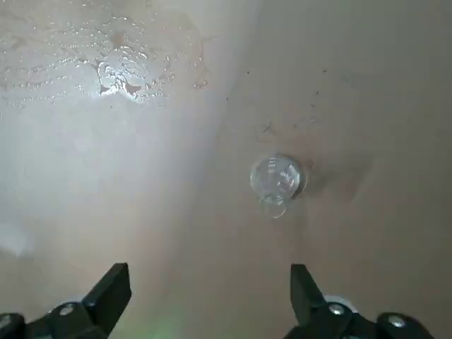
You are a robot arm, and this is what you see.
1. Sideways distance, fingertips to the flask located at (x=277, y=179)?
right 9.8cm
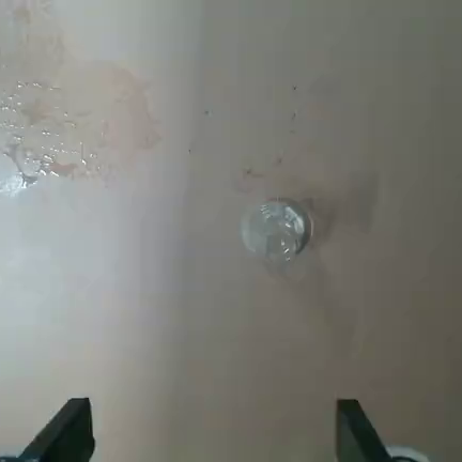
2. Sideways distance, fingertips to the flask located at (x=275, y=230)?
right 5.7cm
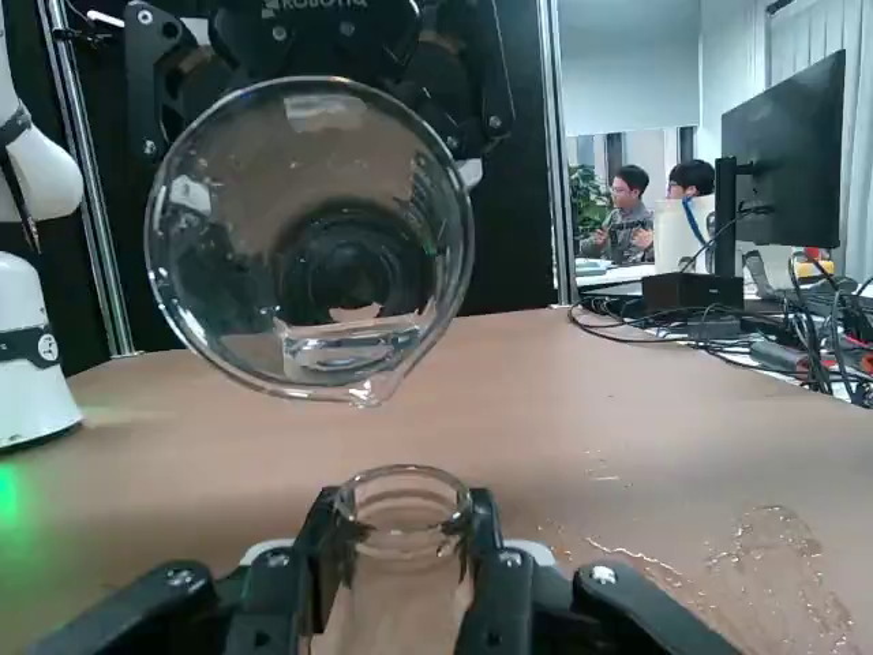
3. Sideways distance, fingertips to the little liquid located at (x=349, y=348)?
left 2.5cm
